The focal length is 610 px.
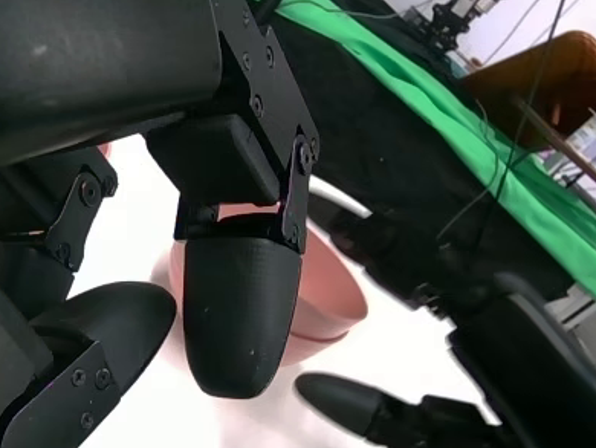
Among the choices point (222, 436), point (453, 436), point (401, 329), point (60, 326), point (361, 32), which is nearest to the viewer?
point (60, 326)

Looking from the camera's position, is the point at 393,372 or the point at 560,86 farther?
the point at 560,86

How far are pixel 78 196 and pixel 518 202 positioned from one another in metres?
0.963

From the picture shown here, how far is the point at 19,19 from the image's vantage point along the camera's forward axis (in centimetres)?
6.2

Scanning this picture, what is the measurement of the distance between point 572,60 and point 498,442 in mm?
997

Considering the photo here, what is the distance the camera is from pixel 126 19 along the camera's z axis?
76 mm

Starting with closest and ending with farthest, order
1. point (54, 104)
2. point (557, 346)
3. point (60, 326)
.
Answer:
1. point (54, 104)
2. point (60, 326)
3. point (557, 346)

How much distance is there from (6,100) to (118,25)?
0.064ft

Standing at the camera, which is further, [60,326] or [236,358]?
[236,358]

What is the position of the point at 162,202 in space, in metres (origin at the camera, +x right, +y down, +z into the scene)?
(-0.098, -0.015, 0.431)

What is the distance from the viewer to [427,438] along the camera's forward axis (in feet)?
0.879

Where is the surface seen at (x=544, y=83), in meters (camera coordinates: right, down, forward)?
(0.443, -0.254, 1.158)

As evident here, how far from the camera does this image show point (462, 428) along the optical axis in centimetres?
26.6

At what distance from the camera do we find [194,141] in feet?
0.411

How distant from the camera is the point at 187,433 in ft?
0.938

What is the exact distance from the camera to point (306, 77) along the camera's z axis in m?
0.887

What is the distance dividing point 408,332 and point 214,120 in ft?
1.503

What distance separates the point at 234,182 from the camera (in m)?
0.134

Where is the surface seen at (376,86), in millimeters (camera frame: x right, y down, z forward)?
(113, -200, 910)

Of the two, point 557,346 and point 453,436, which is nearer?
point 557,346

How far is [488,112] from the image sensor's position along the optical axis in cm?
125.7

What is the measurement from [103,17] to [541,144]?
3.779 ft

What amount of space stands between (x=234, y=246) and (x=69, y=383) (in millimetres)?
50
